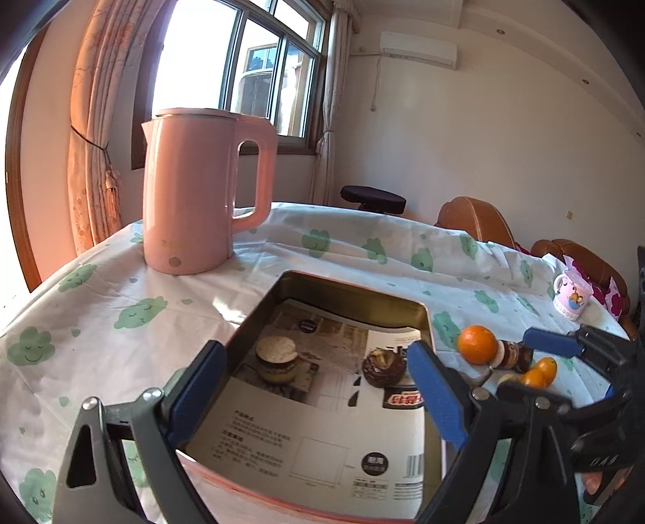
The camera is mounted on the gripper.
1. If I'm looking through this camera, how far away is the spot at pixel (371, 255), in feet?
1.2 ft
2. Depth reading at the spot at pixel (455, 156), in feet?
6.4 ft
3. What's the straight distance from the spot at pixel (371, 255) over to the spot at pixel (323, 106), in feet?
7.2 ft
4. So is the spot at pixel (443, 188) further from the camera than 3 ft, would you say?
Yes
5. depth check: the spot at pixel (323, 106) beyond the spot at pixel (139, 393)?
Yes
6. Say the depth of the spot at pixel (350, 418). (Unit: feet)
0.5 ft
